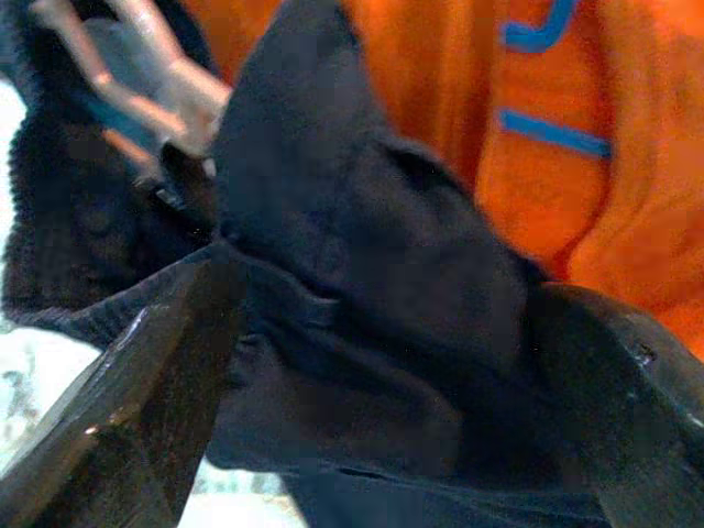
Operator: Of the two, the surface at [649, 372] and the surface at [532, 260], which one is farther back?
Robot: The surface at [532, 260]
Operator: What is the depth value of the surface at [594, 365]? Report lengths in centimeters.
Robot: Roughly 7.8 centimeters
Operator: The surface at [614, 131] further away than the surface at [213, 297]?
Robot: Yes
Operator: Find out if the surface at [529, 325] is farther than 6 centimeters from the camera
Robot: Yes
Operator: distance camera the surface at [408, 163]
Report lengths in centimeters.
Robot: Roughly 9.8 centimeters
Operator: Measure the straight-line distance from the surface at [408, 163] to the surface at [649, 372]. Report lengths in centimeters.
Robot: Roughly 6.0 centimeters
